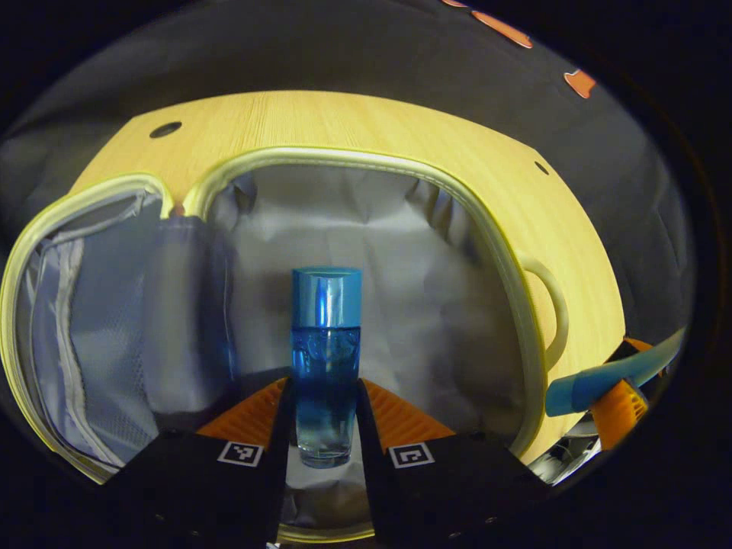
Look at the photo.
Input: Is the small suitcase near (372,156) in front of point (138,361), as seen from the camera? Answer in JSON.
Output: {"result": false}
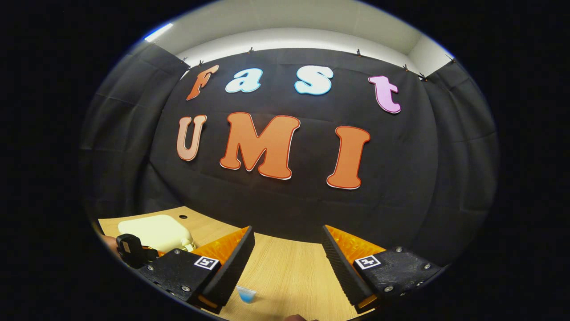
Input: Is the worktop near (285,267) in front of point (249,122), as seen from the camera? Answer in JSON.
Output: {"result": true}
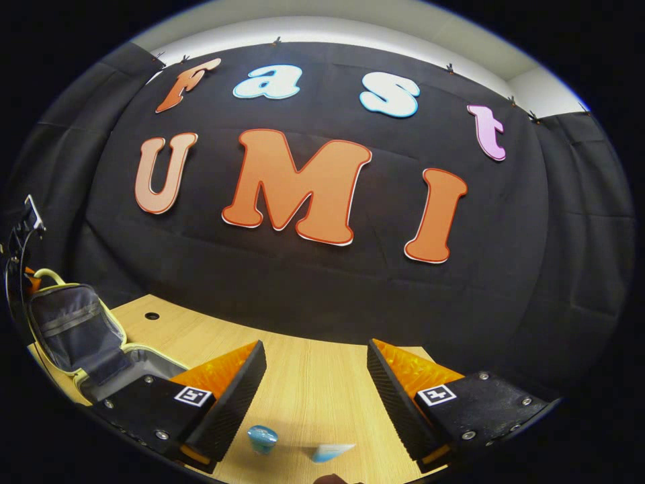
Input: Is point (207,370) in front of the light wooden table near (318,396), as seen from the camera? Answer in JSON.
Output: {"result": true}
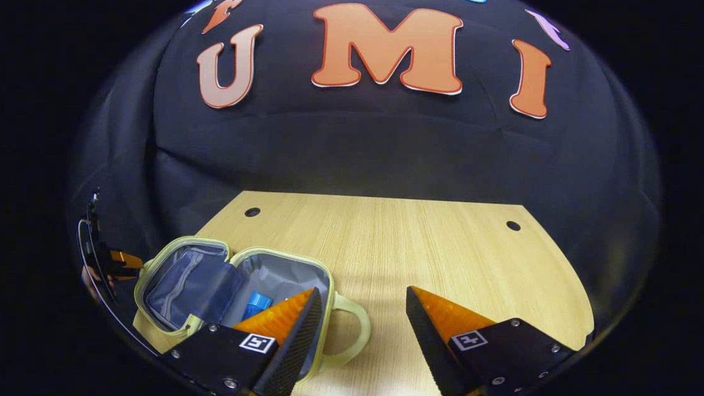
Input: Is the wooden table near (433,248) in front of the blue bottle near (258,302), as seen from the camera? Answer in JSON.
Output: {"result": false}
